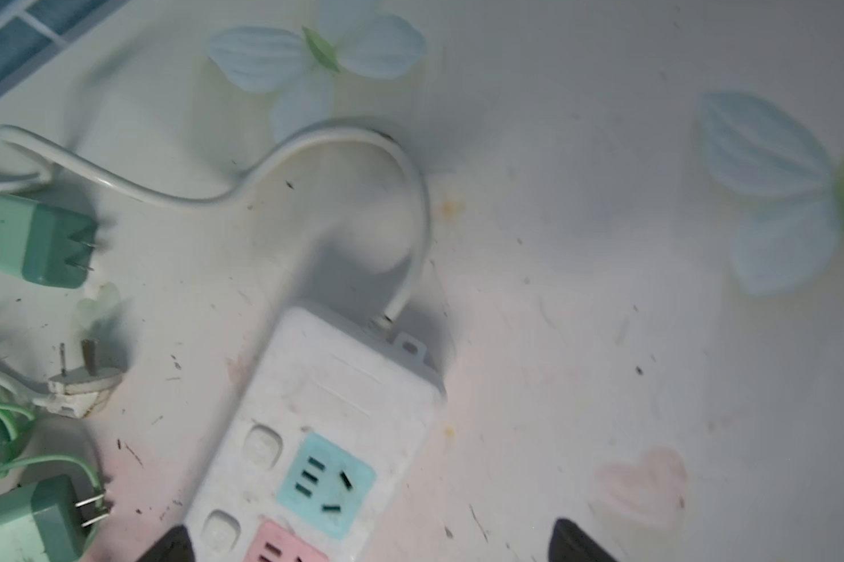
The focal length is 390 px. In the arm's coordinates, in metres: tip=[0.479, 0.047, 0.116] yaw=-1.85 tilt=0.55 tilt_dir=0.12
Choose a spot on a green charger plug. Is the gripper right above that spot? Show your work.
Green charger plug: at (38, 248)
Spot straight below the gripper: (399, 459)
Gap right in the picture ~ -0.192 m
Gap up in the picture ~ 0.094 m
Picture right, in the arm's axes = (cos(yaw), sin(yaw)) = (cos(-1.85), sin(-1.85)) = (-0.276, -0.961)
Picture up, in the arm's axes = (-sin(yaw), cos(yaw)) = (0.961, -0.276)
Move = gap right * picture right + gap up * picture up = -0.192 * (-0.276, -0.961) + 0.094 * (0.961, -0.276) = (0.143, 0.159) m
Goal = tip + move = (0.479, 0.047) + (0.143, 0.159) = (0.622, 0.206) m
Distance to move = sqrt(0.143**2 + 0.159**2) = 0.214 m
Lined up (within 0.02 m)? 0.214 >= 0.02, so no
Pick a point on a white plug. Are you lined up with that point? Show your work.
White plug: at (80, 388)
Spot straight below the gripper: (399, 459)
Gap right in the picture ~ -0.183 m
Gap up in the picture ~ 0.022 m
Picture right, in the arm's axes = (cos(yaw), sin(yaw)) = (cos(-1.85), sin(-1.85)) = (-0.276, -0.961)
Picture up, in the arm's axes = (-sin(yaw), cos(yaw)) = (0.961, -0.276)
Move = gap right * picture right + gap up * picture up = -0.183 * (-0.276, -0.961) + 0.022 * (0.961, -0.276) = (0.072, 0.170) m
Goal = tip + move = (0.479, 0.047) + (0.072, 0.170) = (0.551, 0.217) m
Distance to move = sqrt(0.072**2 + 0.170**2) = 0.185 m
Lined up (within 0.02 m)? 0.185 >= 0.02, so no
